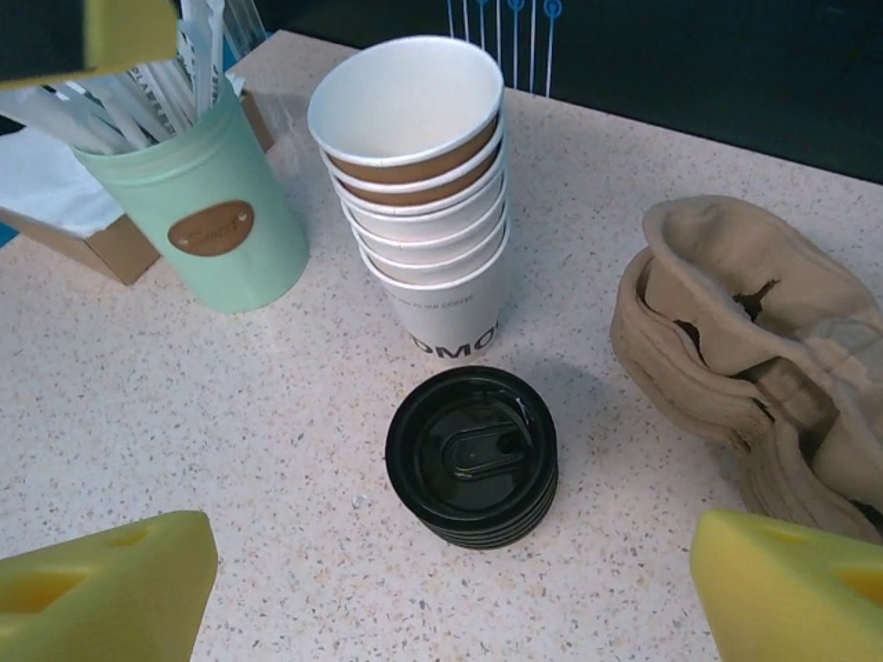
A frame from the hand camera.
How far are the gripper fingertips from the mint-green cup, in centimeters?

32.0

Looking at the gripper, is the top lid off to its left or its right?

right

After going 24 centimetres forward, am I still short of the top lid? (yes/no)

no

